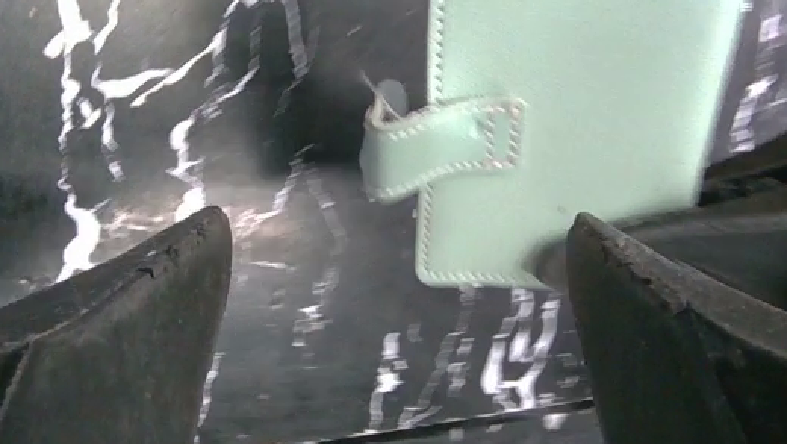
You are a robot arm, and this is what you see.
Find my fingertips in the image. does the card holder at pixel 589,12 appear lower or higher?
Higher.

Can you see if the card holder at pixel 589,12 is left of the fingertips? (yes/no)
No.

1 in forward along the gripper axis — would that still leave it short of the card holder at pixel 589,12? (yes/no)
Yes.

